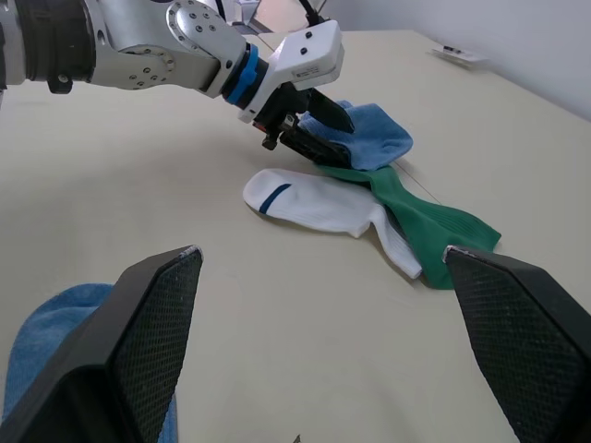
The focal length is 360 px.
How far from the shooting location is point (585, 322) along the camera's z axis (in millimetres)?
62

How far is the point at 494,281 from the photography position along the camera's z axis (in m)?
0.080

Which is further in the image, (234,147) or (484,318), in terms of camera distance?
(234,147)

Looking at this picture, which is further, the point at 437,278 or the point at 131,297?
the point at 437,278

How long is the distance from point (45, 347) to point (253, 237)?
15.3cm

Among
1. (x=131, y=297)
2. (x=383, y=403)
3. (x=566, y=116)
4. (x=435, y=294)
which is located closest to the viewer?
(x=131, y=297)

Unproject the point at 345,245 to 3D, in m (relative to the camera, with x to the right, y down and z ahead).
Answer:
(0.043, 0.021, 0.303)

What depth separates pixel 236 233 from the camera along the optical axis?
296 mm

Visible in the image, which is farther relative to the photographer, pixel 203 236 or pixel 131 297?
pixel 203 236

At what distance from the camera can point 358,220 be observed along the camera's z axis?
30.8cm

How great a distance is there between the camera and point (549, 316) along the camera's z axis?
6.4 cm

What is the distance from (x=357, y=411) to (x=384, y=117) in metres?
0.297

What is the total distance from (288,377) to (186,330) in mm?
141

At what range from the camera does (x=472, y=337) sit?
0.090m

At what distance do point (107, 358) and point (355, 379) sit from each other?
18.8 centimetres

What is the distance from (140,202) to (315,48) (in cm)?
19.4

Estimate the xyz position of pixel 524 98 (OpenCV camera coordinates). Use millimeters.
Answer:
(391, -206, 606)

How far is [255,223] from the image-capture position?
307 millimetres

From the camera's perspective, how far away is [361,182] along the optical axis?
1.140ft

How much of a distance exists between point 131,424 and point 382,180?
30.1 cm

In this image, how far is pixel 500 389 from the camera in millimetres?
78

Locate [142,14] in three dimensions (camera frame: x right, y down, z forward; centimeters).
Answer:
(-11.2, -15.1, 26.3)

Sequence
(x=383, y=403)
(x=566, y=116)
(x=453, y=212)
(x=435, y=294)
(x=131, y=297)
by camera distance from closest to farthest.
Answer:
(x=131, y=297)
(x=383, y=403)
(x=435, y=294)
(x=453, y=212)
(x=566, y=116)
